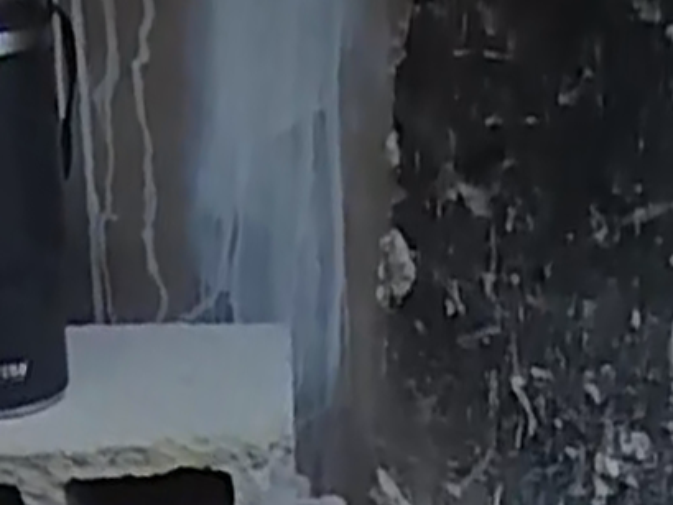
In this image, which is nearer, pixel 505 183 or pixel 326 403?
pixel 505 183

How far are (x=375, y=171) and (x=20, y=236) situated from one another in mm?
309

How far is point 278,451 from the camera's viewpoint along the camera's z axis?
73.7cm

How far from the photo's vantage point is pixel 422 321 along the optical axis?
3.016ft

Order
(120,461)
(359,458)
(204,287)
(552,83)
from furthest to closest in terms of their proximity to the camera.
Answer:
(204,287) → (359,458) → (552,83) → (120,461)

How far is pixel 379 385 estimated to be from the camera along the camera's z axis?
38.59 inches

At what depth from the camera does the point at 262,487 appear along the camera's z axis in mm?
738

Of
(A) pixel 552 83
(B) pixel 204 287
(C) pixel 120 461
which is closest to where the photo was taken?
(C) pixel 120 461

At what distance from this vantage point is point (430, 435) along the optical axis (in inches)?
36.94

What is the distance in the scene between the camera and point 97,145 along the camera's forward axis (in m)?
1.22

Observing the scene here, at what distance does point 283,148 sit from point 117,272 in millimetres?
258

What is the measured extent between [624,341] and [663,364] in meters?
0.03

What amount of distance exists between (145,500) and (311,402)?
373mm

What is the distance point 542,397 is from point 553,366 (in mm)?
25

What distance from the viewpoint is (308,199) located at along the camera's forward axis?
1.05 meters

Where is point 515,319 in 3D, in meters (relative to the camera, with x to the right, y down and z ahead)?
(0.112, 0.042, 0.819)

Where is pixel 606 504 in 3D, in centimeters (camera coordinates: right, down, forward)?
(16.8, 15.7, 81.0)

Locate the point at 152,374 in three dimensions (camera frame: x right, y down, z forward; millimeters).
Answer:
(-124, 82, 877)

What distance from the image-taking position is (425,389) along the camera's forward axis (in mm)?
936

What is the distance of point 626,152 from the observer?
0.77m

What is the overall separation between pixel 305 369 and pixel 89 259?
275 millimetres

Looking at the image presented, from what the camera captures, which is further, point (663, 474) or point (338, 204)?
point (338, 204)

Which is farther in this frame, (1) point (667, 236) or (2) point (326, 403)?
(2) point (326, 403)
